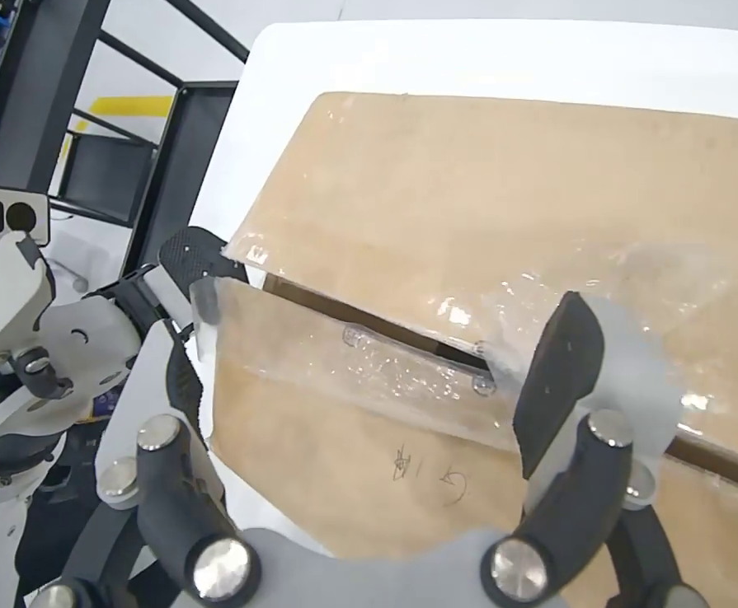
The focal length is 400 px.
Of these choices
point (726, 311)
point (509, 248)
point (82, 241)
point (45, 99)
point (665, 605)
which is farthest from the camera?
point (82, 241)

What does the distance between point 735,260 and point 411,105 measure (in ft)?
0.529

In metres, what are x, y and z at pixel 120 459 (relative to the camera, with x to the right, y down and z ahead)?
(-0.049, 0.031, 0.082)

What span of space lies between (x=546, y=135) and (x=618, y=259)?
0.064 m

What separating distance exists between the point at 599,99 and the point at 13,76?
2.999 feet

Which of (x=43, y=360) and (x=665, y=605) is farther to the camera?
(x=43, y=360)

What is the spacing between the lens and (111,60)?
191.4 cm

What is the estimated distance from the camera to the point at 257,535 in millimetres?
66

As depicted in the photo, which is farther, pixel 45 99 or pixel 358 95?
pixel 45 99

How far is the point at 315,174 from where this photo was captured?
0.228 meters

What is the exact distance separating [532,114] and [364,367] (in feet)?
0.474

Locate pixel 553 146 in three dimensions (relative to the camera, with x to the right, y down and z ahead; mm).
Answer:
(80, -68, 166)

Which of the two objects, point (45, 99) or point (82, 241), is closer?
point (45, 99)

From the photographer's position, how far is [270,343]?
0.224m

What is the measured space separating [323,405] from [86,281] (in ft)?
6.110

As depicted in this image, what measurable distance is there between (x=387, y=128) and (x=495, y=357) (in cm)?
13.5

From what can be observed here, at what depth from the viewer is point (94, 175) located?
1678 mm

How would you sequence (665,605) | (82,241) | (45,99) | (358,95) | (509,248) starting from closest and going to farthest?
(665,605)
(509,248)
(358,95)
(45,99)
(82,241)

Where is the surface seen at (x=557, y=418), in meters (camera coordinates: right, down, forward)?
(0.039, 0.024, 0.082)

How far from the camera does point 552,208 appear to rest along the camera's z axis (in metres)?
0.162

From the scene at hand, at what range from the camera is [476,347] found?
0.533 feet

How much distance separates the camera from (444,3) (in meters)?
1.037

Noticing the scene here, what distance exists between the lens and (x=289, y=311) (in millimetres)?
216
